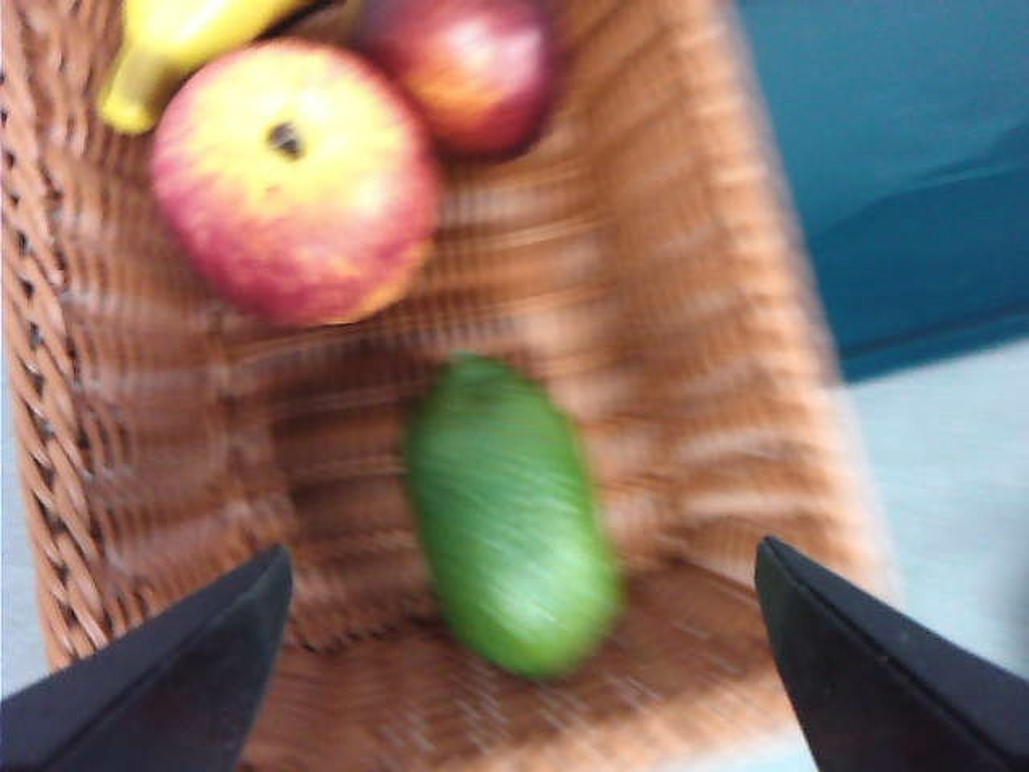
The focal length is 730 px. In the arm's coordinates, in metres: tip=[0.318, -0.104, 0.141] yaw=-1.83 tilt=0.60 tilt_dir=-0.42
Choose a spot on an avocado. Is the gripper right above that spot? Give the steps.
Avocado: pixel (510, 513)
Spot straight below the gripper: (505, 561)
Gap right in the picture ≈ 0.001 m
Gap up in the picture ≈ 0.012 m
Picture right, in the arm's axes = (cos(yaw), sin(yaw)) = (cos(-1.83), sin(-1.83)) = (-0.256, -0.967)
Picture up, in the arm's axes = (-sin(yaw), cos(yaw)) = (0.967, -0.256)
Move = gap right · picture right + gap up · picture up = 0.001 · (-0.256, -0.967) + 0.012 · (0.967, -0.256) = (0.011, -0.004) m
New position = tip + move = (0.318, -0.104) + (0.011, -0.004) = (0.329, -0.108) m
Length of the move = √(0.011² + (-0.004)²) = 0.012 m
Lined up (within 0.02 m)? 0.012 < 0.02, so yes
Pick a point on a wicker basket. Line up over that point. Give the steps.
Wicker basket: pixel (677, 320)
Spot straight below the gripper: (505, 561)
Gap right in the picture ≈ 0.056 m
Gap up in the picture ≈ 0.073 m
Picture right, in the arm's axes = (cos(yaw), sin(yaw)) = (cos(-1.83), sin(-1.83)) = (-0.256, -0.967)
Picture up, in the arm's axes = (-sin(yaw), cos(yaw)) = (0.967, -0.256)
Move = gap right · picture right + gap up · picture up = 0.056 · (-0.256, -0.967) + 0.073 · (0.967, -0.256) = (0.056, -0.073) m
New position = tip + move = (0.318, -0.104) + (0.056, -0.073) = (0.374, -0.177) m
Length of the move = √(0.056² + (-0.073)²) = 0.092 m
Lined up before the move (within 0.02 m)? 0.092 ≥ 0.02, so no
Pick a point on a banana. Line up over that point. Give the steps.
Banana: pixel (168, 49)
Spot straight below the gripper: (505, 561)
Gap right in the picture ≈ -0.092 m
Gap up in the picture ≈ 0.138 m
Picture right, in the arm's axes = (cos(yaw), sin(yaw)) = (cos(-1.83), sin(-1.83)) = (-0.256, -0.967)
Picture up, in the arm's axes = (-sin(yaw), cos(yaw)) = (0.967, -0.256)
Move = gap right · picture right + gap up · picture up = -0.092 · (-0.256, -0.967) + 0.138 · (0.967, -0.256) = (0.157, 0.054) m
New position = tip + move = (0.318, -0.104) + (0.157, 0.054) = (0.475, -0.050) m
Length of the move = √(0.157² + 0.054²) = 0.166 m
Lined up before the move (within 0.02 m)? 0.166 ≥ 0.02, so no
